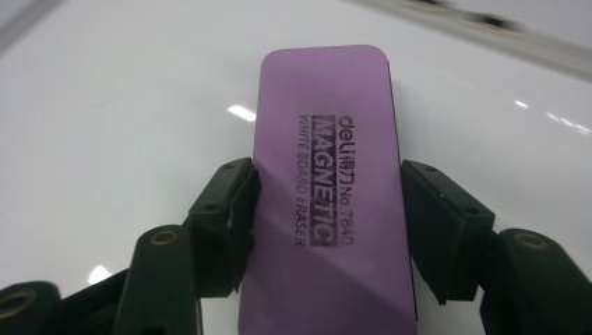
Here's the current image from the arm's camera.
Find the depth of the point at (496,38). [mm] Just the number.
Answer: 150
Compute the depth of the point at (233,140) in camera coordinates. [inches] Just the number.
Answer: 5.7
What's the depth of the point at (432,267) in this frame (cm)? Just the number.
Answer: 7.6
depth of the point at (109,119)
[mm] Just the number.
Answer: 156
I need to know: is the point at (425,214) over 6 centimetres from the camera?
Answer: yep
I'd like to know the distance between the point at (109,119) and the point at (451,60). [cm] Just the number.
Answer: 17.5
